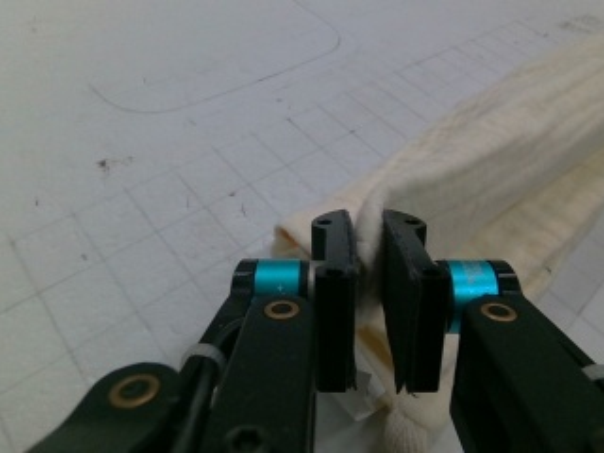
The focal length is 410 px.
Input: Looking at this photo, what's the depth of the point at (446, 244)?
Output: 14.8 centimeters
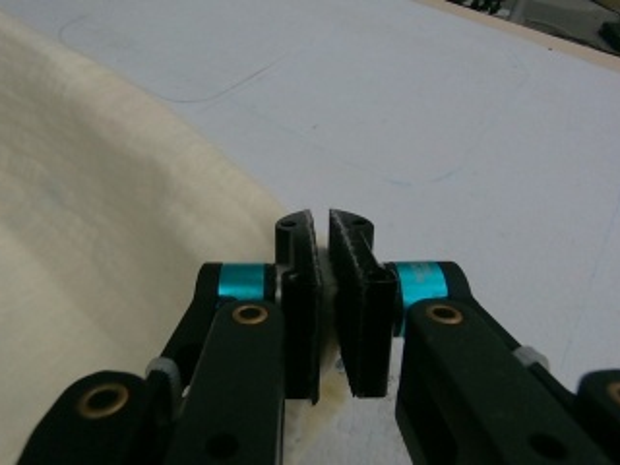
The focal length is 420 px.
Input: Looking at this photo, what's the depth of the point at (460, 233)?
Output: 19.3 centimeters
